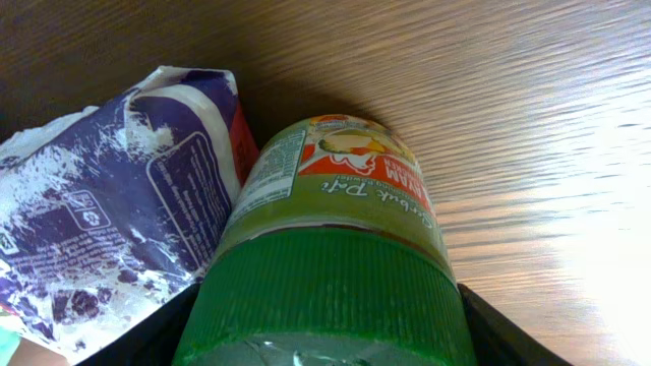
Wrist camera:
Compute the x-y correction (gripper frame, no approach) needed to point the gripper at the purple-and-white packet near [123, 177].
left 4.7 cm / up 3.9 cm

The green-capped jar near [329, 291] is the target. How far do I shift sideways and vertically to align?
right 0.2 cm / up 2.9 cm

